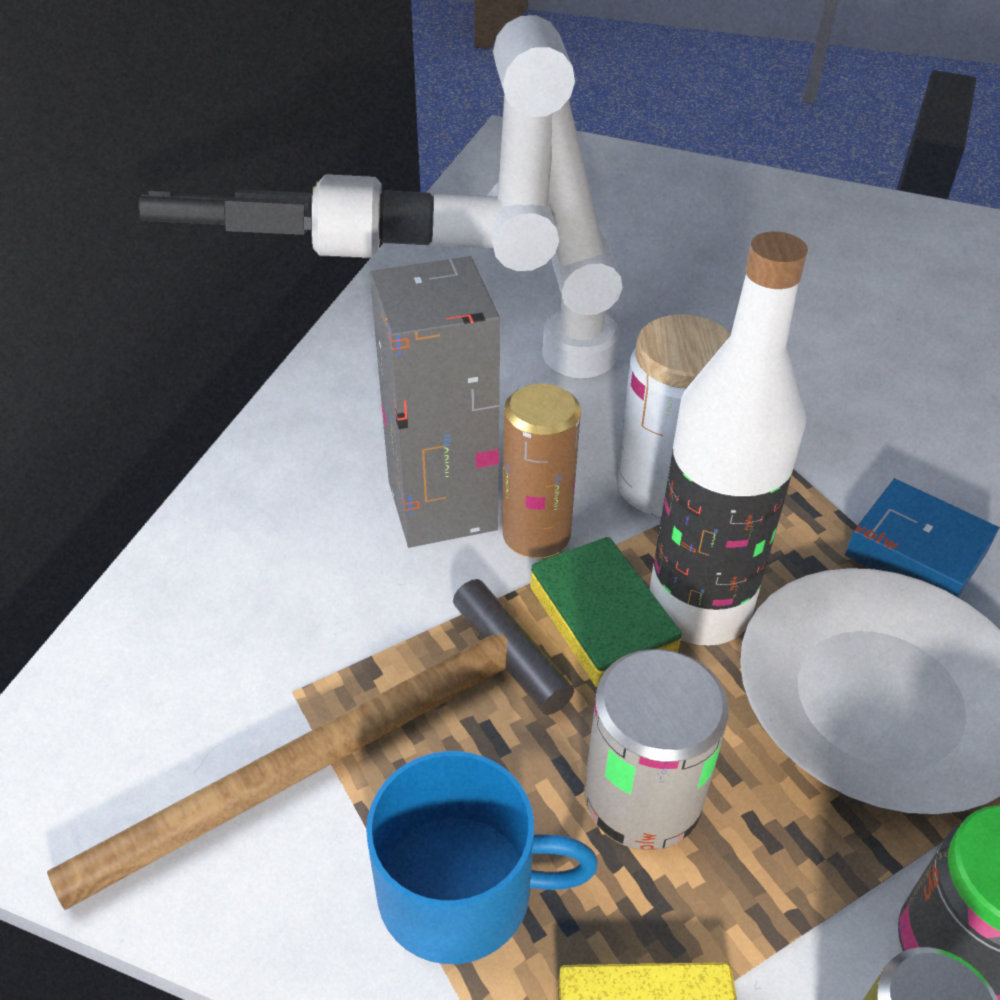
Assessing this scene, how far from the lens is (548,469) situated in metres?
0.751

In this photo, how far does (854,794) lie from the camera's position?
0.657 m

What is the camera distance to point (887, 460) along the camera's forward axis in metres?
0.902

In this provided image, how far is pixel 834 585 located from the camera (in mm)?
779

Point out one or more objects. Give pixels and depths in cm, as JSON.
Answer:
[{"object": "box", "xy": [921, 538], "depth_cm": 79.8}, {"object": "plate", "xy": [879, 688], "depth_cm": 73.5}]

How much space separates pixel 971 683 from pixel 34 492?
72.4 cm

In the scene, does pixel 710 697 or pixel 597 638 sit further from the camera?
pixel 597 638

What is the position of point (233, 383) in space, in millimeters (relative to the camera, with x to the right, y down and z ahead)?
(-279, -122, 1129)

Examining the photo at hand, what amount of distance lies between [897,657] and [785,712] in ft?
0.336

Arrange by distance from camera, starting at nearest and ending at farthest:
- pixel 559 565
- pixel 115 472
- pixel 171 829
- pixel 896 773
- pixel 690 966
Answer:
pixel 690 966 < pixel 171 829 < pixel 896 773 < pixel 559 565 < pixel 115 472

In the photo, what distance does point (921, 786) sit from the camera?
26.57 inches

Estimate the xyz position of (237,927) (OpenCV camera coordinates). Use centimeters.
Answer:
(-15.1, 24.6, 62.2)

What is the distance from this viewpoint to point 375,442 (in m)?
0.912

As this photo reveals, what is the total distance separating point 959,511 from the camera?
818 mm

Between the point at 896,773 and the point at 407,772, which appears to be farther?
the point at 896,773

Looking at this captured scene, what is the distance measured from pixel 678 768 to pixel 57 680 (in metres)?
0.430

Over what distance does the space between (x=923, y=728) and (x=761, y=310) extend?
0.314 m

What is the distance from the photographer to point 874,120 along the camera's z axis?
132.40 inches
